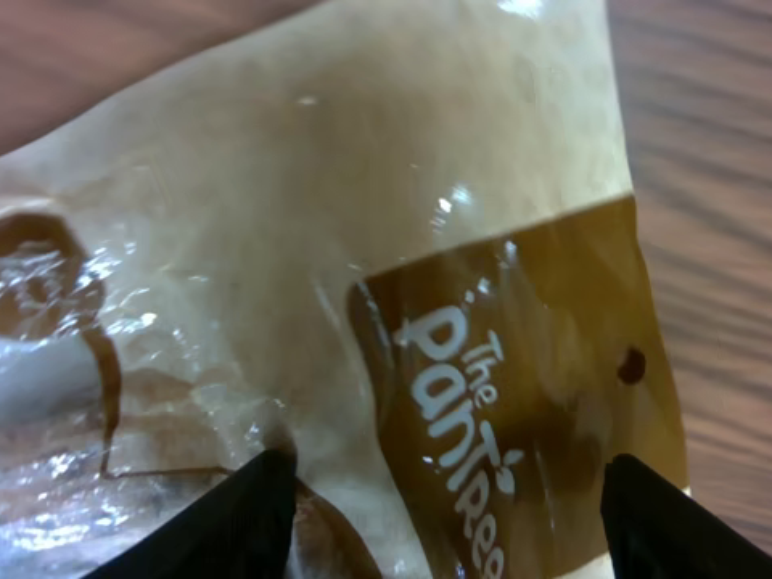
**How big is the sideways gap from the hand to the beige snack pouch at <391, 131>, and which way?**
11 mm left

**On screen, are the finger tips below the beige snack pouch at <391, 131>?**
Yes

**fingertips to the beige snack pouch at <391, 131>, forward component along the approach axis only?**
Approximately 27 mm

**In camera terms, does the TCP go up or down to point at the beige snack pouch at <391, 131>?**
Up

